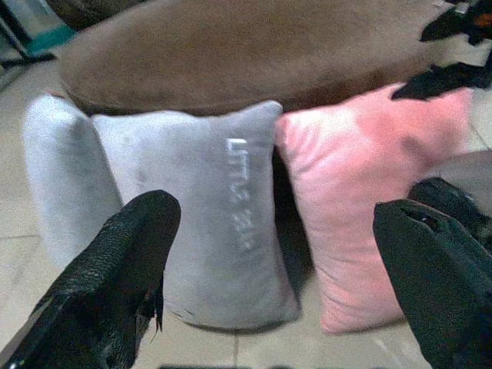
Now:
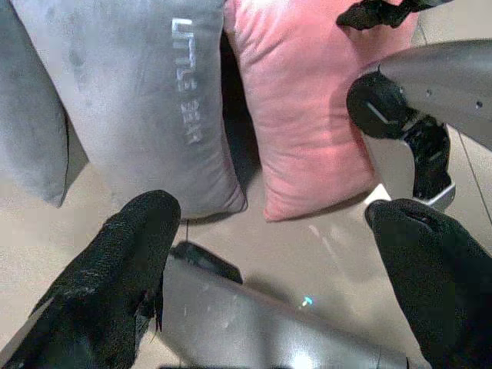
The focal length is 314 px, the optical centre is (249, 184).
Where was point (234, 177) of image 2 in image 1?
[287, 285]
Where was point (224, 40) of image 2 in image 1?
[276, 154]
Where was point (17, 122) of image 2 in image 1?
[86, 228]
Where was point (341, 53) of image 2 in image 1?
[393, 159]
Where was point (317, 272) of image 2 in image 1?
out of view
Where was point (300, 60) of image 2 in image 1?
[352, 167]
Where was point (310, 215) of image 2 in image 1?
[375, 328]
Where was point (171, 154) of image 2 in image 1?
[222, 262]
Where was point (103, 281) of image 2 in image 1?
on the gripper
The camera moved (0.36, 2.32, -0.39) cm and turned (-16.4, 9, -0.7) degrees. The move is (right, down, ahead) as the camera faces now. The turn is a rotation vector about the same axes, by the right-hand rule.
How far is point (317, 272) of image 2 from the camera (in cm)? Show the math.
In image 1: out of view, so can't triangulate
Estimated depth ~ 56.9 cm
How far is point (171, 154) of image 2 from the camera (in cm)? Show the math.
In image 1: (222, 262)
Lens distortion: small
Without the rotation = (222, 262) rotated by (16.4, -9, 0.7) degrees = (172, 171)
Shift in y = 171 - 154 = 17 px
Pixels from centre = 171 - 184 = -13 px
Depth = (focal length * move down - pixels from centre * move ahead) / shift = (314 * 2.32 - (-13) * (-0.39)) / 17 = (728.48 - 5.07) / 17 = 723.41 / 17 = 42.6 cm
